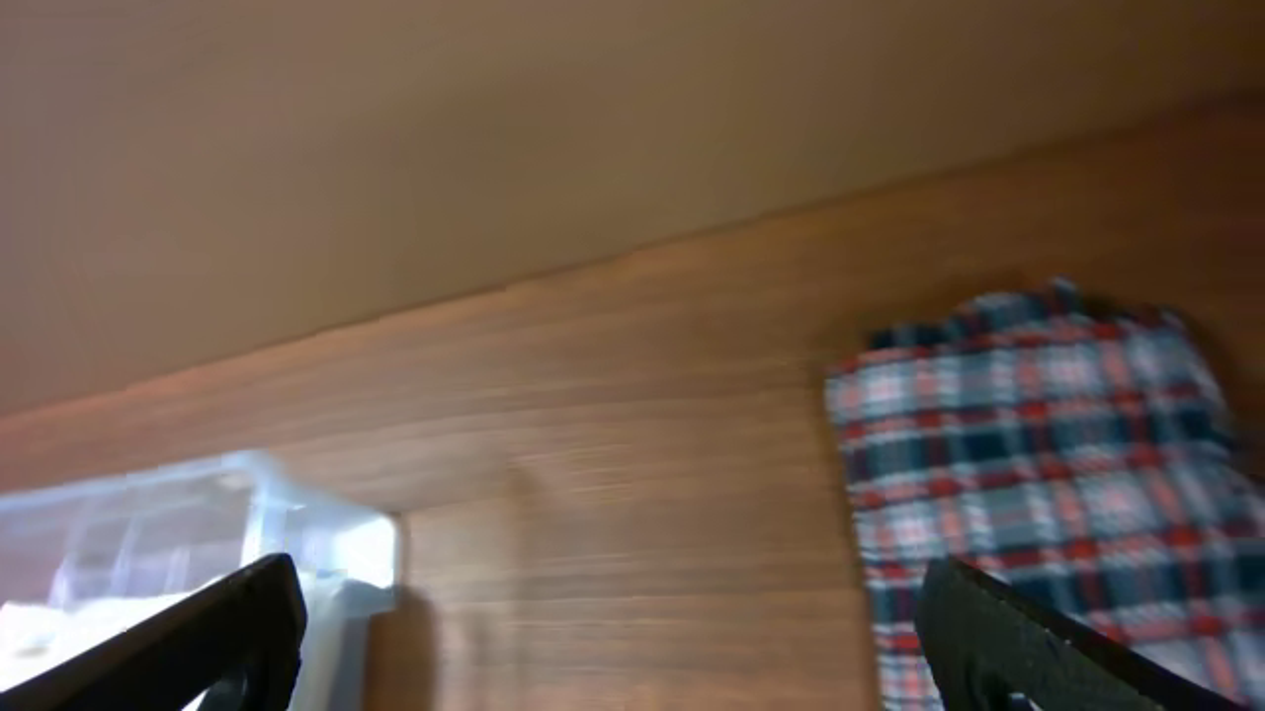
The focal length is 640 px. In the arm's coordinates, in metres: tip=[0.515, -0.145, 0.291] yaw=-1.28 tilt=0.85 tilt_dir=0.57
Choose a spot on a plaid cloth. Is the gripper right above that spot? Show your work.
Plaid cloth: at (1028, 474)
Spot straight below the gripper: (783, 602)
Error right in the picture ≈ 0.124 m
Error up in the picture ≈ 0.057 m
Picture right, in the arm's axes = (cos(yaw), sin(yaw)) = (cos(-1.28), sin(-1.28)) = (0.287, -0.958)
Picture up, in the arm's axes = (-sin(yaw), cos(yaw)) = (0.958, 0.287)
Move = error right × picture right + error up × picture up = 0.124 × (0.287, -0.958) + 0.057 × (0.958, 0.287) = (0.090, -0.102) m
Target = tip + move = (0.515, -0.145) + (0.090, -0.102) = (0.605, -0.247) m
Length of the move = √(0.090² + (-0.102)²) = 0.136 m
Lined up (within 0.02 m)? 0.136 ≥ 0.02, so no
